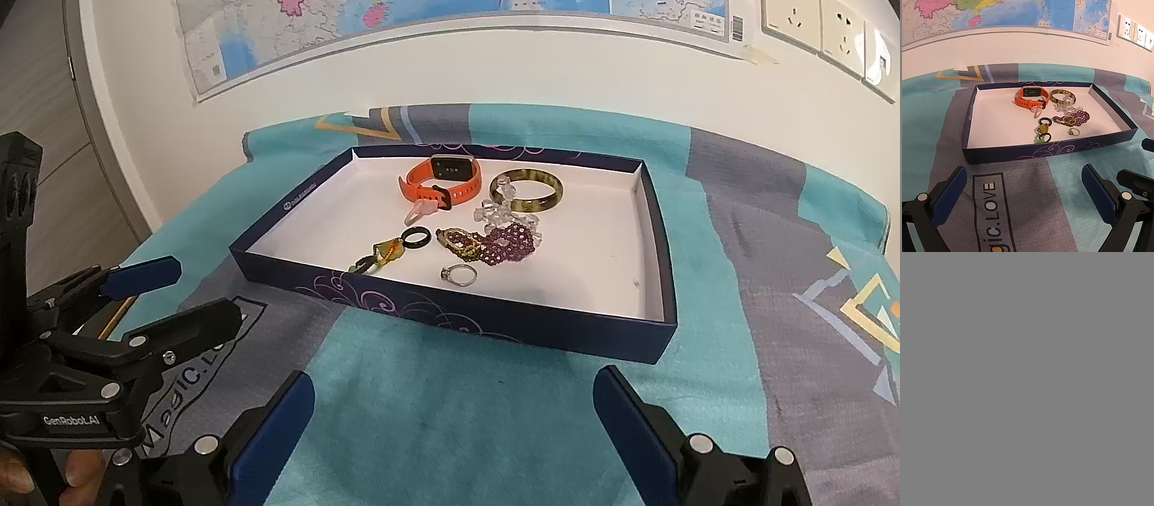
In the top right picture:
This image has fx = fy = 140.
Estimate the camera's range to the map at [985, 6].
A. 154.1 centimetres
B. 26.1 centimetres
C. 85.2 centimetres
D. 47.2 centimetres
B
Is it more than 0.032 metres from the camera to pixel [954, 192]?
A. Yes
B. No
A
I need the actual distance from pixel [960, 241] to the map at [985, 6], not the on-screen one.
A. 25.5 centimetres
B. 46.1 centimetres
B
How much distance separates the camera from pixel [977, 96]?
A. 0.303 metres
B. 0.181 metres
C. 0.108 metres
A
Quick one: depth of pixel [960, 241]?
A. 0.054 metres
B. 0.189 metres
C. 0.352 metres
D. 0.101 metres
D
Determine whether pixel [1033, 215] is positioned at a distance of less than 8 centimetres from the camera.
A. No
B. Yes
A
